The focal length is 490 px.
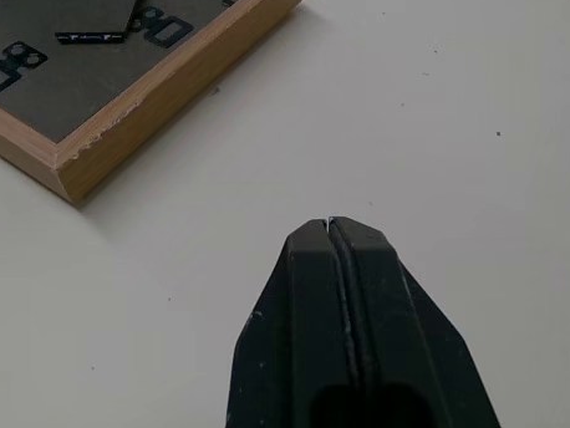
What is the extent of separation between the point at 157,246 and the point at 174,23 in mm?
108

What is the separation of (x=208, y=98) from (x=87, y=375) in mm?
126

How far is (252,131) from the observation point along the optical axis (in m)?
0.213

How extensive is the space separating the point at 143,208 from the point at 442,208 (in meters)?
0.118

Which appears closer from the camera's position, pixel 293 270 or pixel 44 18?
pixel 293 270

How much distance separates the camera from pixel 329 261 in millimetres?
75

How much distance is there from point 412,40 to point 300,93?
0.072 meters

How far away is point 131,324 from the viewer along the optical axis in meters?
0.165

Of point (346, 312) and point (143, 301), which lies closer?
point (346, 312)

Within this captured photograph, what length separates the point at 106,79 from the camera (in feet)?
0.655

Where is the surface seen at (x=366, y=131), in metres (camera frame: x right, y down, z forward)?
(0.036, -0.037, 0.216)

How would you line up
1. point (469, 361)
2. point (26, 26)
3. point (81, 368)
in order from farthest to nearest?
point (26, 26) → point (81, 368) → point (469, 361)

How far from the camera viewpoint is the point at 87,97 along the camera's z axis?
0.194 metres

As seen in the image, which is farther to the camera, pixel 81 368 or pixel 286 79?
pixel 286 79

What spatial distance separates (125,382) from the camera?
15.5cm

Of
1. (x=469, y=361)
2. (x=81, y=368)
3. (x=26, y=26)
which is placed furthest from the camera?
(x=26, y=26)

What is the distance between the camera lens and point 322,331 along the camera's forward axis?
0.210 ft

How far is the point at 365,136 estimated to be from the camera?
0.702 ft

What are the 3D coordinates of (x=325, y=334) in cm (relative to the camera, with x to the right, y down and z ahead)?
(0.5, 1.5, 6.4)

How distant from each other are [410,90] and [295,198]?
8.3cm

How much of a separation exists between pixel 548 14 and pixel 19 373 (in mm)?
305

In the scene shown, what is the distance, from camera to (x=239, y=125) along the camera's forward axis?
8.44 inches

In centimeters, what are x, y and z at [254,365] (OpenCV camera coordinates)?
(-0.4, 1.9, 6.3)
